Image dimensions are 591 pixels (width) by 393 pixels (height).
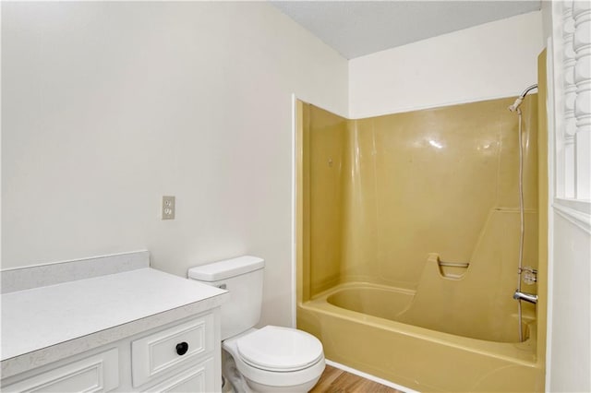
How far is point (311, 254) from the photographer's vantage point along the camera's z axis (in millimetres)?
2537

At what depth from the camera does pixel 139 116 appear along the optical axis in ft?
4.89

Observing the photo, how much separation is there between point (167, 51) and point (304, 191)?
1.28 m

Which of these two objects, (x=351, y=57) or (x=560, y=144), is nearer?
(x=560, y=144)

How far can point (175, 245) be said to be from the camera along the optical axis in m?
1.64

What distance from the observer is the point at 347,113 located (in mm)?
3012

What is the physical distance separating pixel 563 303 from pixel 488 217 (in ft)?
3.93

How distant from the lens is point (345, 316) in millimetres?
2168

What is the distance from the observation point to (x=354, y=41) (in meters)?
2.70

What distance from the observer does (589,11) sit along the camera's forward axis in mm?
908

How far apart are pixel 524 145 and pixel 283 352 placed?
2.11m

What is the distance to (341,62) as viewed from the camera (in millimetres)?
2941

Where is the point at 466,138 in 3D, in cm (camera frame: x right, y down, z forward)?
(132, -44, 250)

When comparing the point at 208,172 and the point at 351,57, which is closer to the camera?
the point at 208,172

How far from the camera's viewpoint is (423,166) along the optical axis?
2670 millimetres

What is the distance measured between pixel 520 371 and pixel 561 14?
163 cm

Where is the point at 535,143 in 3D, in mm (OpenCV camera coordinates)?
(1638, -363, 2219)

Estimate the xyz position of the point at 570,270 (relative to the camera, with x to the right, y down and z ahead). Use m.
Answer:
(0.93, 0.25, 1.10)

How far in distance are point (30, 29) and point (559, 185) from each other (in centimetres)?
212

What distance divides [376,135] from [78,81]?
2.25m

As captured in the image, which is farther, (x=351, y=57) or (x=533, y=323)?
(x=351, y=57)

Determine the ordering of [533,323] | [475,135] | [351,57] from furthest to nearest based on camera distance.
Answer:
[351,57] > [475,135] > [533,323]

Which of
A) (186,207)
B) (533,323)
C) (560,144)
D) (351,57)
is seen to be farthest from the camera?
(351,57)
